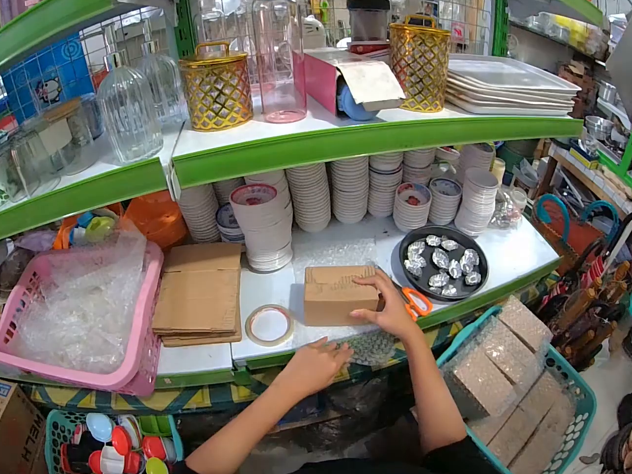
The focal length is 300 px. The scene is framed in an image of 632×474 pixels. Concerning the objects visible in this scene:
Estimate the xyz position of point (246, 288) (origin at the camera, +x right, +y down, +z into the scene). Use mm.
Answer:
(-149, 113, 632)

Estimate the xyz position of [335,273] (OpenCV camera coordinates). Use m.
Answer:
(0.037, 0.068, 0.553)

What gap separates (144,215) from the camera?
0.700 meters

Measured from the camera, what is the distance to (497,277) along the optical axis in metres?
0.600

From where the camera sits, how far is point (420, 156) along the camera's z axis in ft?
2.217

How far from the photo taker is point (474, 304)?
0.595 metres

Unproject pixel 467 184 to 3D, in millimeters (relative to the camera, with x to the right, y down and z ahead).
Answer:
(371, -124, 660)

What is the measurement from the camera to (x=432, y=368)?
0.440m

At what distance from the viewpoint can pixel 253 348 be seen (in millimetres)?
530

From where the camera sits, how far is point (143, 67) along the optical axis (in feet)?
1.117

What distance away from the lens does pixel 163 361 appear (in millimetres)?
497

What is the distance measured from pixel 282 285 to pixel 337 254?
0.451 ft

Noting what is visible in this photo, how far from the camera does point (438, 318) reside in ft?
1.890

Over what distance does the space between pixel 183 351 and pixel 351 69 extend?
22.21 inches

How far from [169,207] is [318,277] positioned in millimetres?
463
